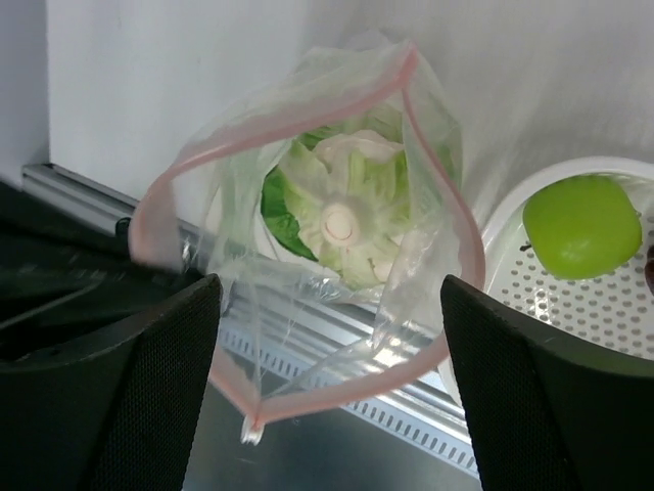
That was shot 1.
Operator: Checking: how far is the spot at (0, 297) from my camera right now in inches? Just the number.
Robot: 5.0
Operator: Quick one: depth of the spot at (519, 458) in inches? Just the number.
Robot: 3.4
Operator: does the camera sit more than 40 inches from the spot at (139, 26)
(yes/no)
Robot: no
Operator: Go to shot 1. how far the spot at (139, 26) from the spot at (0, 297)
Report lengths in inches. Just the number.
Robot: 18.2
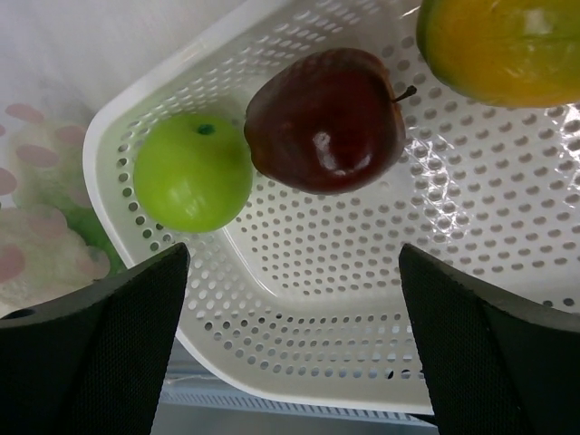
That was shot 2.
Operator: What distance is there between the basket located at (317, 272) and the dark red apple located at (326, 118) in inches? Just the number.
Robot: 6.5
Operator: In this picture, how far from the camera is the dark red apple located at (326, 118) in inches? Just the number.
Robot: 6.6
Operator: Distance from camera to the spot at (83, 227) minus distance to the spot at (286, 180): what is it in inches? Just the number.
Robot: 2.2
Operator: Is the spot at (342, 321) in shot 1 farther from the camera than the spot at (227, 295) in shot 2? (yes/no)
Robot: yes
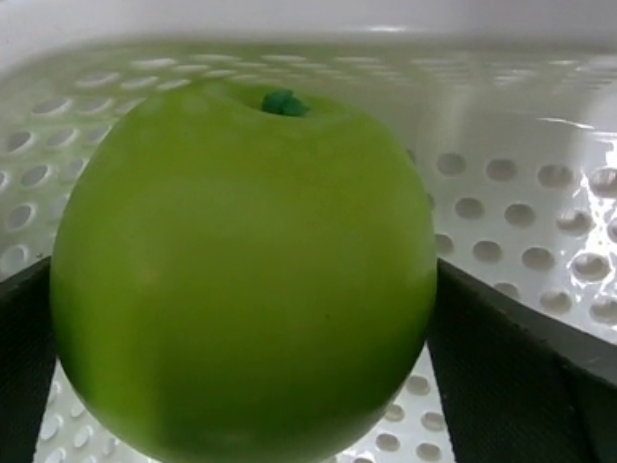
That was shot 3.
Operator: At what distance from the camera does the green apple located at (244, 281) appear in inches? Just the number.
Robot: 3.9
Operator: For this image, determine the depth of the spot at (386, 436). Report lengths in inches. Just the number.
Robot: 7.4
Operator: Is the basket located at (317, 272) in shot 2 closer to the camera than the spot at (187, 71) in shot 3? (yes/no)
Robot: no
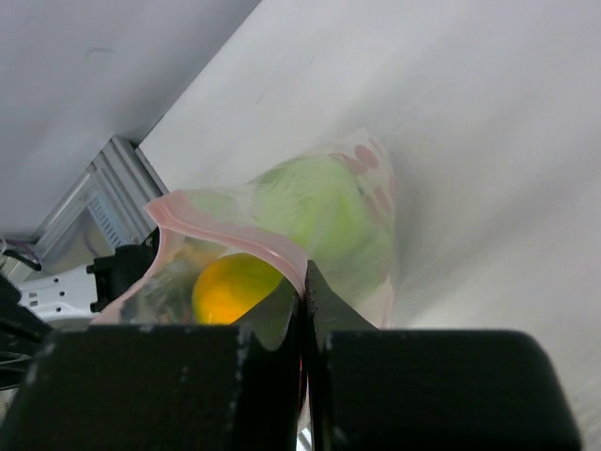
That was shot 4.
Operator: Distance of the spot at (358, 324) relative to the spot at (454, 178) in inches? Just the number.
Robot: 16.0
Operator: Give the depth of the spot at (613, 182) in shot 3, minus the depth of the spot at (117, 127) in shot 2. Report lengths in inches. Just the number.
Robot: -2.3
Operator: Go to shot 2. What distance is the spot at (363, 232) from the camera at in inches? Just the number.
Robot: 10.4
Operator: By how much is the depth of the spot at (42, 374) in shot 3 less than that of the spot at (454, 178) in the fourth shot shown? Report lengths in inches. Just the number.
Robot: 12.5
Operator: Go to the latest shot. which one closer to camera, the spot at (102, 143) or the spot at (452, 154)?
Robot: spot at (452, 154)
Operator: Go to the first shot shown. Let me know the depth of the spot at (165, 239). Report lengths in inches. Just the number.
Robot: 5.8
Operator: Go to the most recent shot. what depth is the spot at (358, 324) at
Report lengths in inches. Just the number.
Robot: 3.3
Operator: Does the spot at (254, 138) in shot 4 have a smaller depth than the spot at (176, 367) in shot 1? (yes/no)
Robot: no
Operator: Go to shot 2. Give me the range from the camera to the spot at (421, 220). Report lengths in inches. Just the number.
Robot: 9.6
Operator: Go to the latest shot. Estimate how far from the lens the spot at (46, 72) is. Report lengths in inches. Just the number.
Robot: 20.8
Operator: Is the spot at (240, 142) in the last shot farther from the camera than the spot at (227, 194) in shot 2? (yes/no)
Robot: yes
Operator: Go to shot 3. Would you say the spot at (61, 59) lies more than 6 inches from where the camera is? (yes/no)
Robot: no
